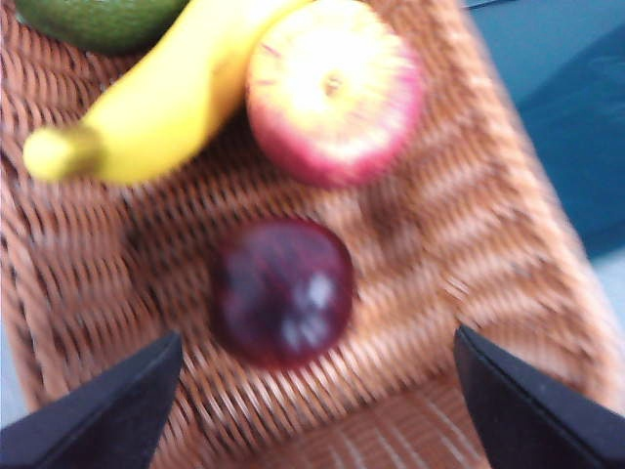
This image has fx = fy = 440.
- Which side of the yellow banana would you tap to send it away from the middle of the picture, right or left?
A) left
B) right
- B
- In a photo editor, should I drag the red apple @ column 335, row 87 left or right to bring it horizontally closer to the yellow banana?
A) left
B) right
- A
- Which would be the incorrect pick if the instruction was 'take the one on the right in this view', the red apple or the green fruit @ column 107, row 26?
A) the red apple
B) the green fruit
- B
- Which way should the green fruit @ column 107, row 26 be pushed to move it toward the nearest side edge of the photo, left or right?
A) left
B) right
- A
